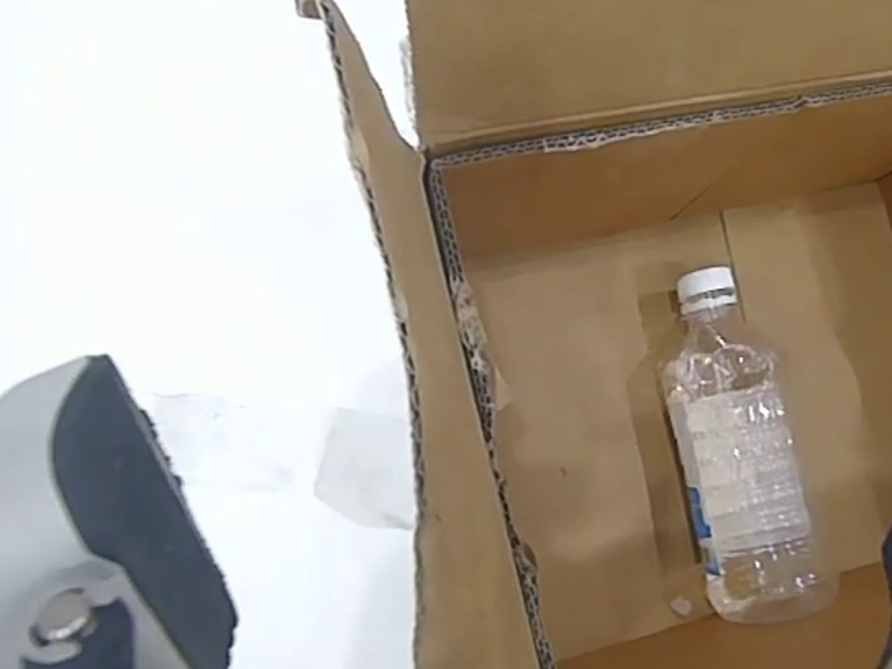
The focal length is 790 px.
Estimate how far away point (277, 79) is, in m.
0.42
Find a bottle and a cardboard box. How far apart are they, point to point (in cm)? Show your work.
Bottle: at (732, 428), depth ≈ 40.2 cm
Cardboard box: at (789, 0), depth ≈ 25.8 cm
Gap across the image ≈ 15.1 cm
Depth gap = 40.2 - 25.8 = 14.4 cm
Distance = √(gap across the image² + depth gap²) = √(15.1² + 14.4²) = 20.9 cm
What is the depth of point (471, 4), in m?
0.23
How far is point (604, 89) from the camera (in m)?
0.27
